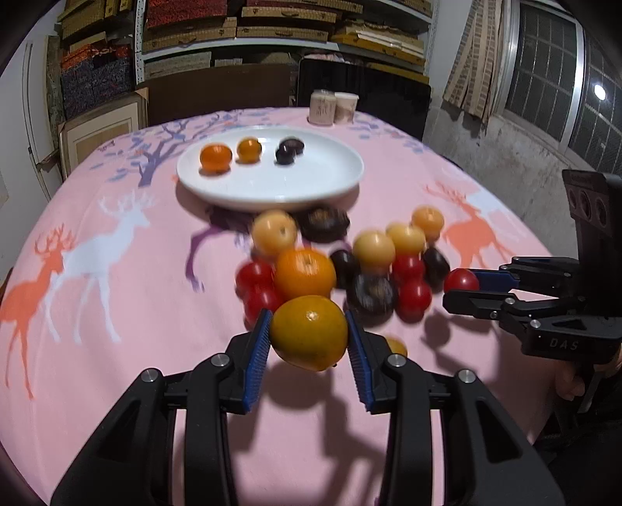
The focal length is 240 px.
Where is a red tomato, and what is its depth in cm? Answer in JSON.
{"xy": [462, 279], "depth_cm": 14.6}
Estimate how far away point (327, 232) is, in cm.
23.2
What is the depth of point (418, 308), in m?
0.172
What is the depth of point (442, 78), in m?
1.174
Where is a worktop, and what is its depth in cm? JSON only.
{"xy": [117, 350], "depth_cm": 12.9}
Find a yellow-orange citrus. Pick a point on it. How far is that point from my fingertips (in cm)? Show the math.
Where the fingertips would meet: pixel (306, 319), depth ≈ 13.1 cm
Yellow-orange citrus: pixel (309, 334), depth ≈ 9.7 cm
Ahead = object depth - fingertip depth = 9.7 - 13.1 = -3.4 cm
Right of the fingertips ≈ 0.1 cm
Down from the fingertips ≈ -0.2 cm
Total distance = √(ahead² + right² + down²) = √((-3.4)² + 0.1² + (-0.2)²) = 3.4 cm
